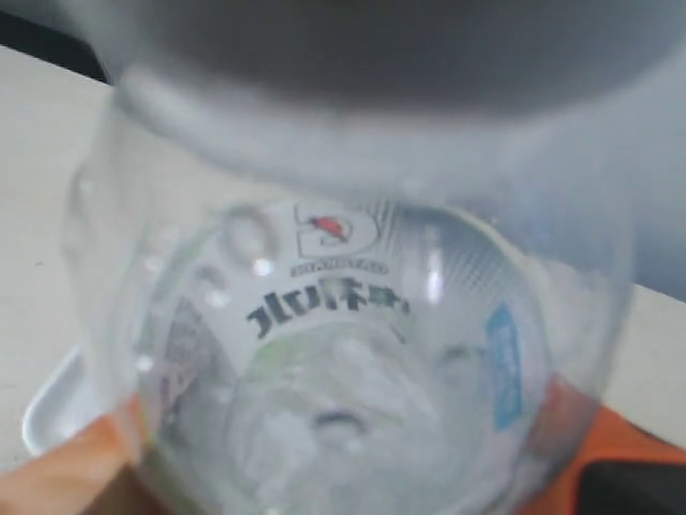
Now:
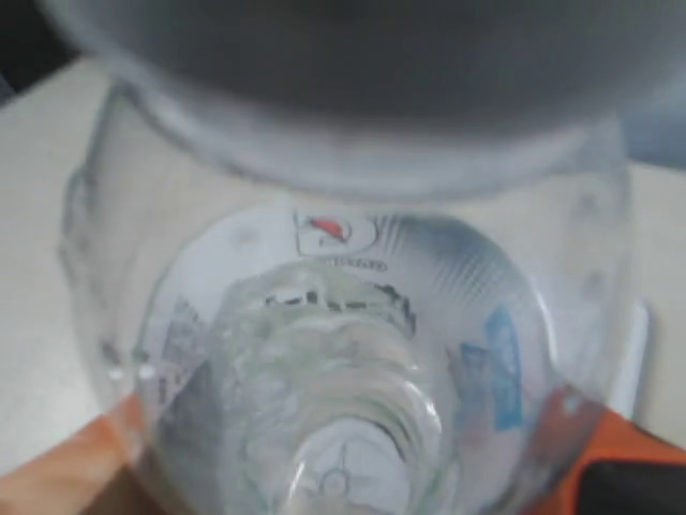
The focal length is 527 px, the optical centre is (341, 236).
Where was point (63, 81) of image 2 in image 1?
out of view
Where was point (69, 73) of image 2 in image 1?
out of view
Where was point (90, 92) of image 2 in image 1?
out of view
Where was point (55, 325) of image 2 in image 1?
out of view
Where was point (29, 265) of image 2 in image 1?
out of view
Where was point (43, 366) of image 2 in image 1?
out of view
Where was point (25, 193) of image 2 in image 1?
out of view
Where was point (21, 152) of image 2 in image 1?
out of view
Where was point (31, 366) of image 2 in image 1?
out of view
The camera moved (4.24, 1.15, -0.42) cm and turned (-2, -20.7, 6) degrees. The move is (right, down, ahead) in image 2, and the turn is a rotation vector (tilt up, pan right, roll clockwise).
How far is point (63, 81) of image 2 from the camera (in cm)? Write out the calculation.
Same point in image 1: out of view, so can't triangulate
Depth ~ 77.0 cm
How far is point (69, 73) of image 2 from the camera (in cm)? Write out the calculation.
Same point in image 1: out of view, so can't triangulate
Depth ~ 78.3 cm
